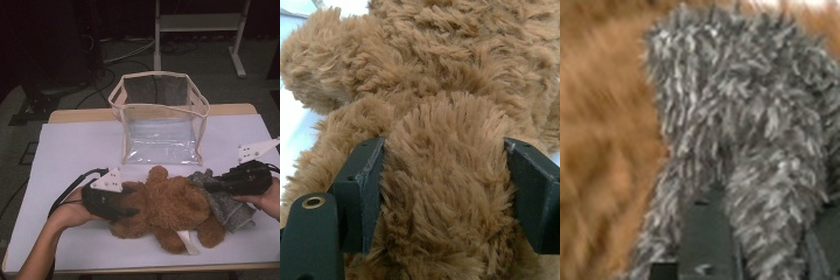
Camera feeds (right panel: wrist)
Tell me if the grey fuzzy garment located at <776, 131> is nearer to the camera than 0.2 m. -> yes
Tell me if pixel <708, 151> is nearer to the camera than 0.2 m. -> yes
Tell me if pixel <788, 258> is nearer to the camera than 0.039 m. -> no
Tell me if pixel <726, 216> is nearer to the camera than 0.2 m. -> yes
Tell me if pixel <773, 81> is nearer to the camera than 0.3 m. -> yes
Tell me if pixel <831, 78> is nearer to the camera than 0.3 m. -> yes
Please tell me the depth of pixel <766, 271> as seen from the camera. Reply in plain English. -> About 0.082 m.
